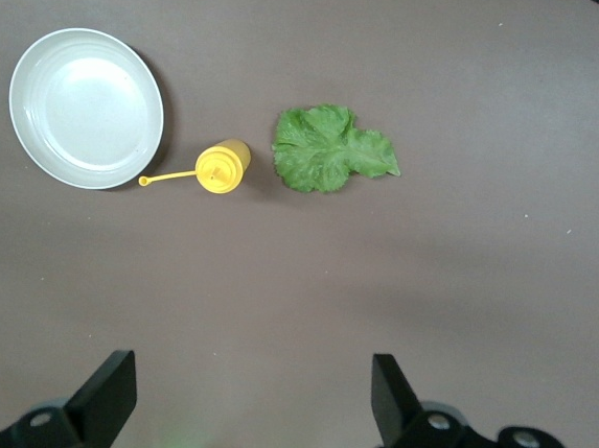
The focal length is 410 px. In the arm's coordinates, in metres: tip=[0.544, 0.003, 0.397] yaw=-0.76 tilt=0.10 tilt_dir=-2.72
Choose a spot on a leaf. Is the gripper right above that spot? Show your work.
Leaf: at (319, 146)
Spot straight below the gripper: (283, 199)
Error right in the picture ~ 0.047 m
Error up in the picture ~ 0.072 m
Picture right, in the arm's axes = (cos(yaw), sin(yaw)) = (cos(-0.76), sin(-0.76)) = (0.725, -0.689)
Picture up, in the arm's axes = (-sin(yaw), cos(yaw)) = (0.689, 0.725)
Move = error right * picture right + error up * picture up = 0.047 * (0.725, -0.689) + 0.072 * (0.689, 0.725) = (0.084, 0.020) m
New position = tip + move = (0.544, 0.003) + (0.084, 0.020) = (0.628, 0.023) m
Distance to move = sqrt(0.084**2 + 0.020**2) = 0.086 m
Lined up (within 0.02 m)? 0.086 >= 0.02, so no
